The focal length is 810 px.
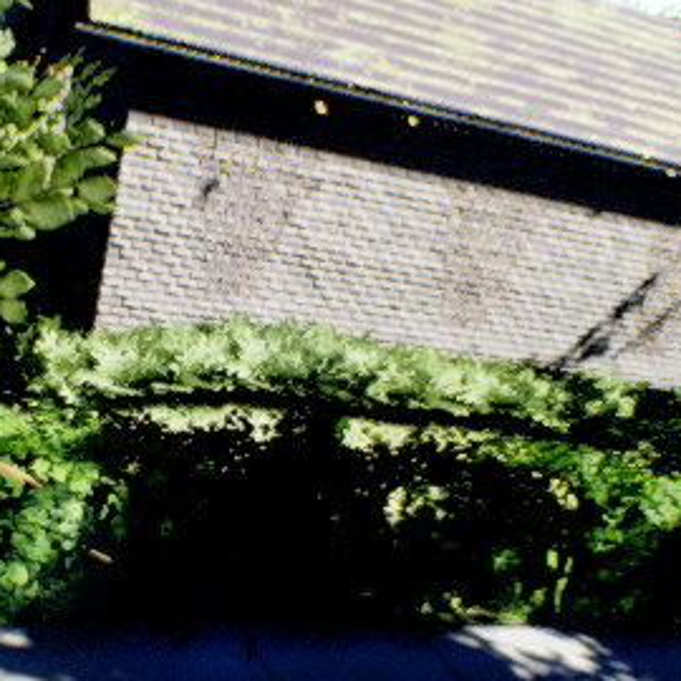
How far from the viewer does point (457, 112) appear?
10.5m

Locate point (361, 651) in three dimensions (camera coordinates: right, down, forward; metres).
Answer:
(0.16, 2.77, 7.08)

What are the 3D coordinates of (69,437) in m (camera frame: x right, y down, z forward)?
(-2.04, 0.73, 5.73)

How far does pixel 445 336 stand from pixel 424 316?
0.47m

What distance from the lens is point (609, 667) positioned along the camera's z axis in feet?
26.6

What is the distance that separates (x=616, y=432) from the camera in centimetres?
1227

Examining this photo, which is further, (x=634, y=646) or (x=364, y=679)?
(x=634, y=646)

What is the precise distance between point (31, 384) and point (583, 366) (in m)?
8.17

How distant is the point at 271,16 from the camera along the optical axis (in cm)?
984

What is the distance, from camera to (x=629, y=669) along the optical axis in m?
8.16

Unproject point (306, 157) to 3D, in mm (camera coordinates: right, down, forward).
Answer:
(-495, -2156, 10038)

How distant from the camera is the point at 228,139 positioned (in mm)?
9545

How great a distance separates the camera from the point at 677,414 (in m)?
12.8

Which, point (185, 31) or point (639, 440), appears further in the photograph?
point (639, 440)

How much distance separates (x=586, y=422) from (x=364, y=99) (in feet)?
17.8

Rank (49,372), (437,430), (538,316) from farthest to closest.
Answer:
(538,316) > (437,430) > (49,372)

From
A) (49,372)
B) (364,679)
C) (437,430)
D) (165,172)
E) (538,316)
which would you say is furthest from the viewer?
(538,316)

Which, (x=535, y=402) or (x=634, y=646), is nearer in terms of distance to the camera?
(x=634, y=646)

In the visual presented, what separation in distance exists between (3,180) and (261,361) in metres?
7.70

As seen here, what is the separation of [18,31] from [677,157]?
12.7 metres

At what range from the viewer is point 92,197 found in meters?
1.78

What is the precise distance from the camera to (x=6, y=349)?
953 cm

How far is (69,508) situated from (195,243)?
461 centimetres
